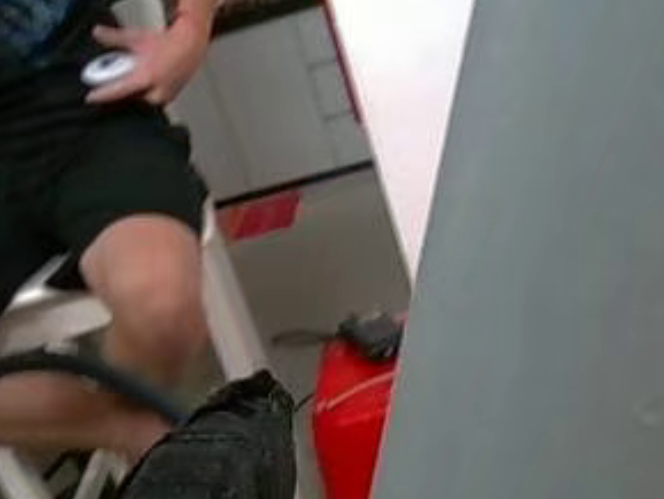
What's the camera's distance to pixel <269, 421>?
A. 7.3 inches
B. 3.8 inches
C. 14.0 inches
B
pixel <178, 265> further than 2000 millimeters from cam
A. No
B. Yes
A
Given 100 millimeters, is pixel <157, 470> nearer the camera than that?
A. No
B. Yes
B
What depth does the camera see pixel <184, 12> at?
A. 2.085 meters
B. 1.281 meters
B
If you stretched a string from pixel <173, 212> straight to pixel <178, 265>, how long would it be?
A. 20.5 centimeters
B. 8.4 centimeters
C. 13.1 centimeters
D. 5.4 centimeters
B
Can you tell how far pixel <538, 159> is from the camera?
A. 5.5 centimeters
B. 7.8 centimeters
A
